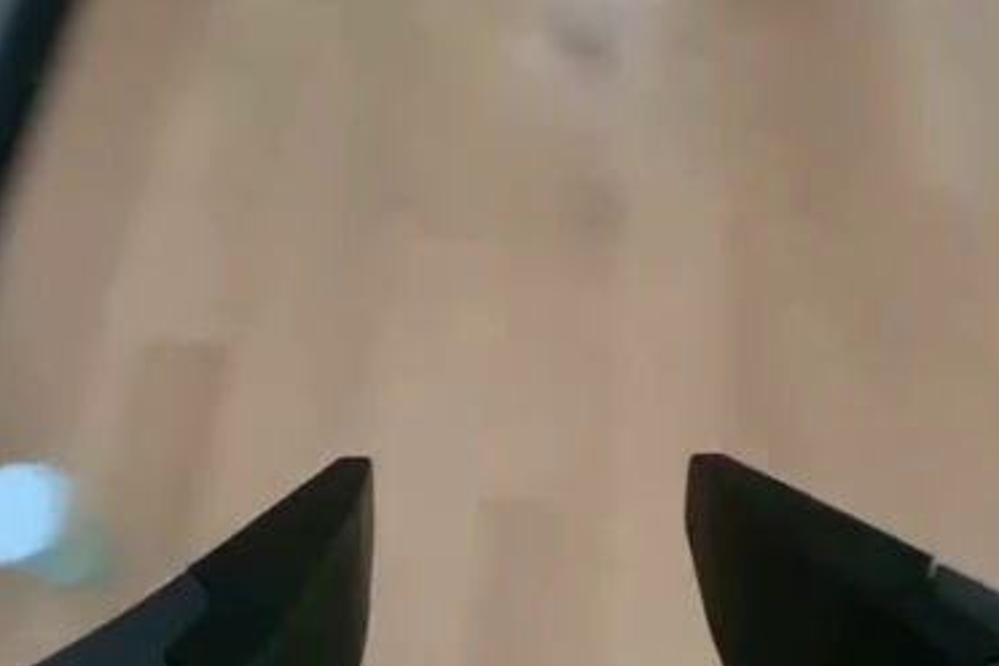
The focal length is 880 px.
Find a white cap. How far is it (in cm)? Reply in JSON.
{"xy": [12, 514], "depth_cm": 22.9}
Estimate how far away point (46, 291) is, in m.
0.322
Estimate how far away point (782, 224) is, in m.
0.371
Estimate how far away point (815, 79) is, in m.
0.407
